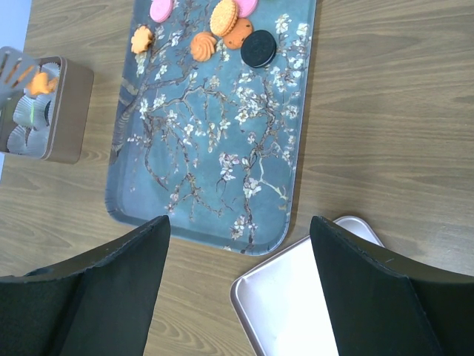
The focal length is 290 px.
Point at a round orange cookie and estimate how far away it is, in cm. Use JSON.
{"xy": [234, 40], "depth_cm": 38.3}
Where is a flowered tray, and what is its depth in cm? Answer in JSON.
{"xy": [206, 140], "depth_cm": 39.7}
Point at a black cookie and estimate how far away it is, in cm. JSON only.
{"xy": [259, 47], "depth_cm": 36.2}
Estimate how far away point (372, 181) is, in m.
0.302
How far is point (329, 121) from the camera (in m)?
0.328
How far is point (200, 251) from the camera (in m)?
0.393
